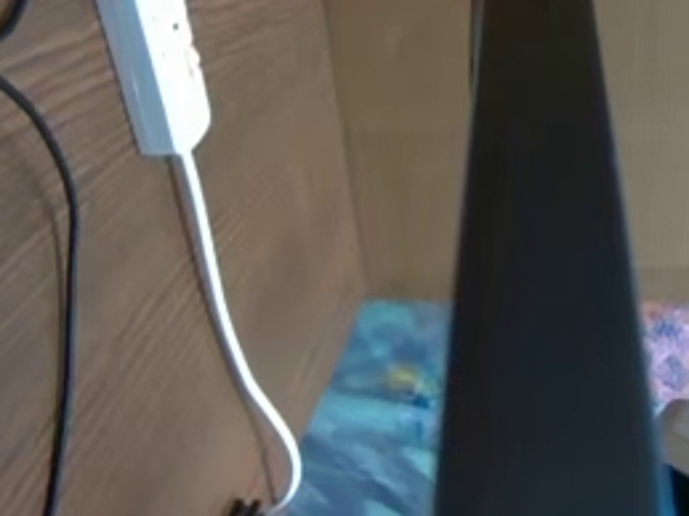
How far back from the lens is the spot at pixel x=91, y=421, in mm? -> 517 millimeters
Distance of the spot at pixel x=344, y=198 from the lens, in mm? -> 978 millimeters
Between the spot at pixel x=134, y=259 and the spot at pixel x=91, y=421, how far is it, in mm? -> 99 millimeters
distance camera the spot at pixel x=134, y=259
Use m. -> 0.559 meters
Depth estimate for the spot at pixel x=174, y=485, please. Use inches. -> 23.8 inches
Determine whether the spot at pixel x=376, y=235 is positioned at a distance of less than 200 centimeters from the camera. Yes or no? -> yes
